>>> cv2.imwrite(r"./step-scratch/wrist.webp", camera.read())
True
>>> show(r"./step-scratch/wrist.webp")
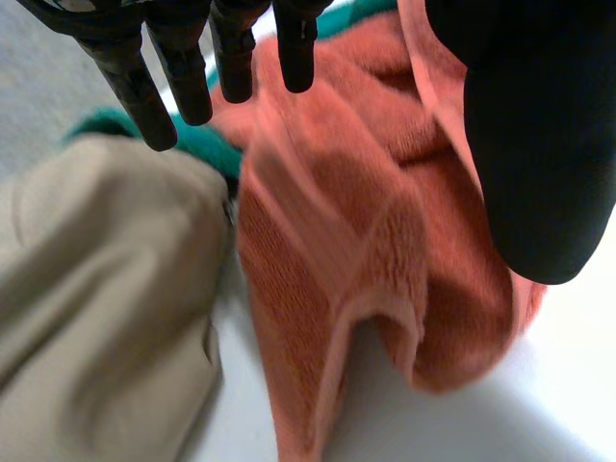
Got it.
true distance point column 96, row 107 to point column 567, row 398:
29 in
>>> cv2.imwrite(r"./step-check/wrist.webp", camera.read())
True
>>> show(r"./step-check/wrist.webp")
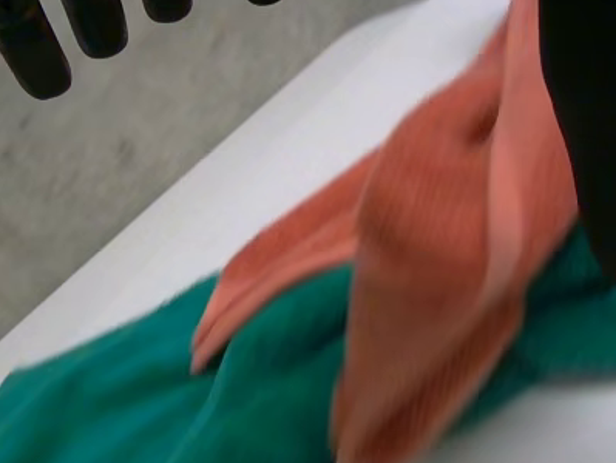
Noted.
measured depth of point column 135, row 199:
30 in
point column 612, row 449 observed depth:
8 in
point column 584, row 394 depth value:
9 in
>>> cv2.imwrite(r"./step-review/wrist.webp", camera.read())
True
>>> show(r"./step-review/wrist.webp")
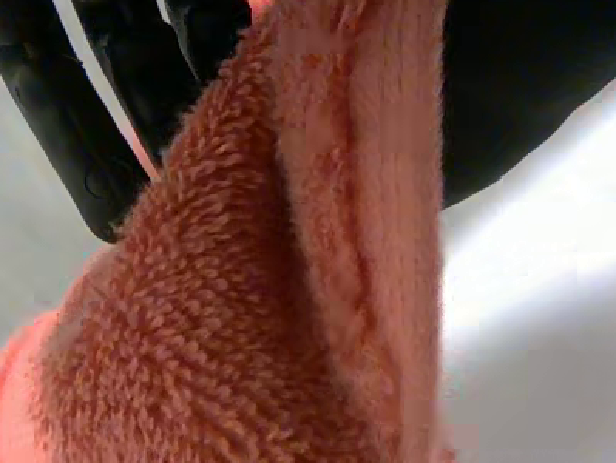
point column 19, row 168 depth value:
21 in
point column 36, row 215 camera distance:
21 in
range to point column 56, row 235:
22 in
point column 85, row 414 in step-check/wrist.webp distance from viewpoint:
14 in
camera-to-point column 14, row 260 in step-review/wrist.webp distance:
21 in
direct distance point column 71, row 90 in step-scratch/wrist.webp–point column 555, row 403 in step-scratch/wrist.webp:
30 in
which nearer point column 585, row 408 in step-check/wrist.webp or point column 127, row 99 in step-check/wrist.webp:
Point column 585, row 408 in step-check/wrist.webp
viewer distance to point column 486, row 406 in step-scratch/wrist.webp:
9 in
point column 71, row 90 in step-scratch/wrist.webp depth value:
24 in
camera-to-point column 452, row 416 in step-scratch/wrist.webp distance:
9 in
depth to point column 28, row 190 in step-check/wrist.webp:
27 in
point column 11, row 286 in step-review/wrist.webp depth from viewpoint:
21 in
